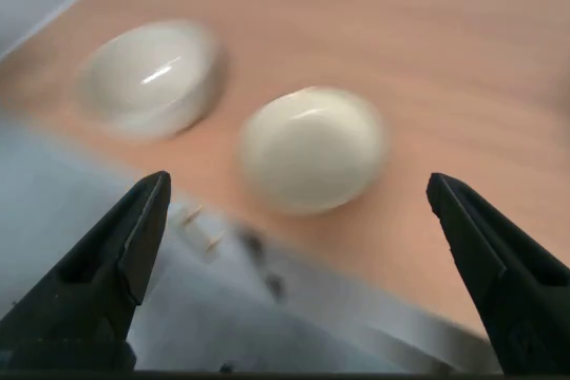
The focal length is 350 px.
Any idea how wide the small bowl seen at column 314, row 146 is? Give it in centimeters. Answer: Maybe 14.4 cm.
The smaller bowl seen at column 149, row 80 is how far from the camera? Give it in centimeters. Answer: Close to 42.8 cm.
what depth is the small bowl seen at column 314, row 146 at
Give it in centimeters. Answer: 36.1 cm.
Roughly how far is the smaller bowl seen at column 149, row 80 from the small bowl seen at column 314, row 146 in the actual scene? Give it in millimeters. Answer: roughly 226 mm
